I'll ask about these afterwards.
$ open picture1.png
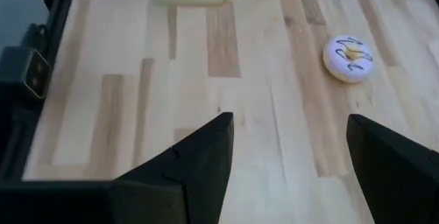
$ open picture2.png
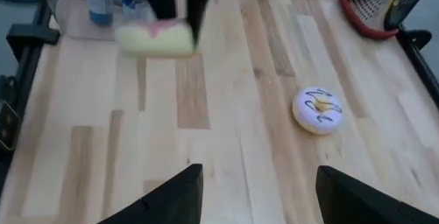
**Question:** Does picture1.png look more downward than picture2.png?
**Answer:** yes

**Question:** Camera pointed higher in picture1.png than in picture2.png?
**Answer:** no

